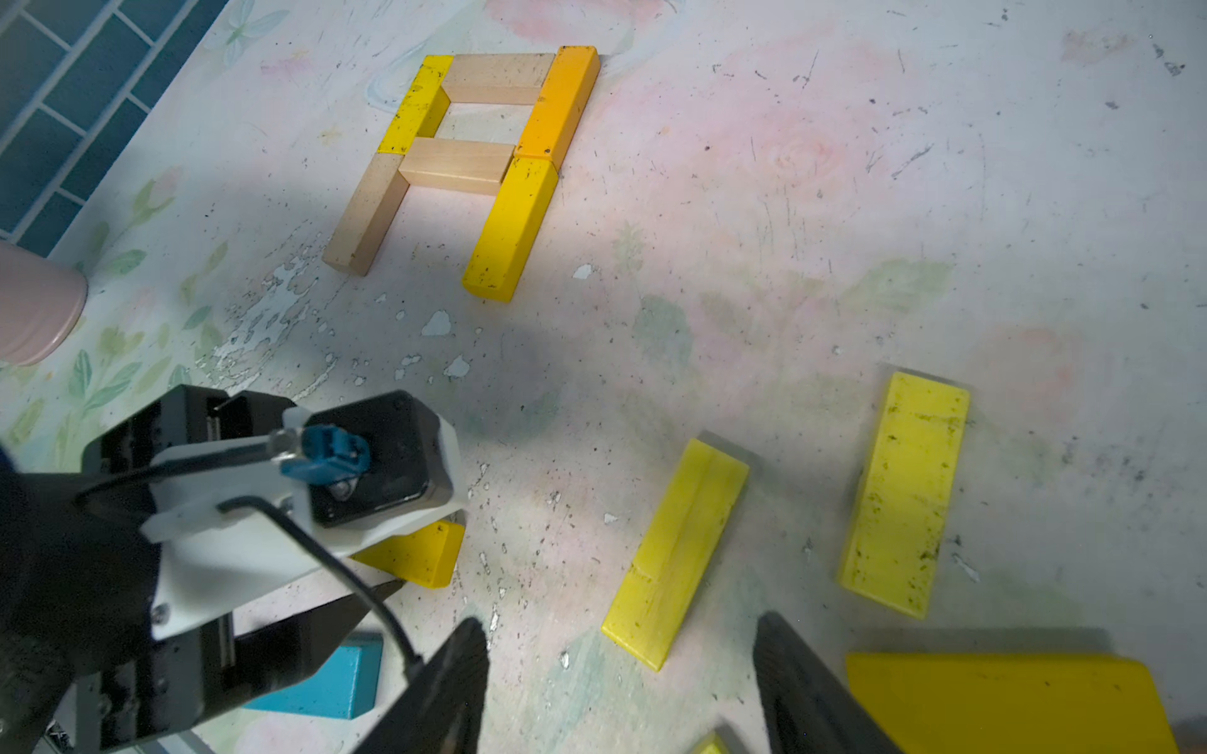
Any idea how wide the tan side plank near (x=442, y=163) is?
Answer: Around 33 millimeters
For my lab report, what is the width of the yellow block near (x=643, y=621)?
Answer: Around 29 millimeters
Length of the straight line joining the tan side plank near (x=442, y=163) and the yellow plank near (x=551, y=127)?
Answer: Around 83 millimeters
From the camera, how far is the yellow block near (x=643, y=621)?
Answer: Around 182 millimeters
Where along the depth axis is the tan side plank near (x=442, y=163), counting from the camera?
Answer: Around 303 millimeters
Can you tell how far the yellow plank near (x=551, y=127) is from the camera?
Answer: Around 287 millimeters
